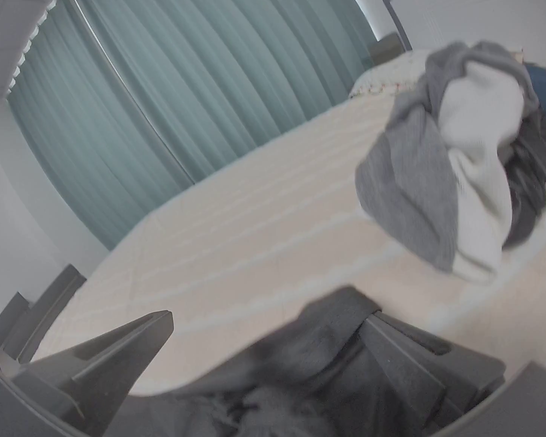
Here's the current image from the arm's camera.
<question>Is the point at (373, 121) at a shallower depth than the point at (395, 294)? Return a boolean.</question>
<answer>false</answer>
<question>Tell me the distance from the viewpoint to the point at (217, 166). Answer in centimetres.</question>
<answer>Somewhere near 141.9 cm.</answer>
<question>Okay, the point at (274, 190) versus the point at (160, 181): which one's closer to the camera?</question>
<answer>Going with the point at (274, 190).</answer>
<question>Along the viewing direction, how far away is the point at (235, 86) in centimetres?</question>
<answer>Depth: 113.2 cm.</answer>
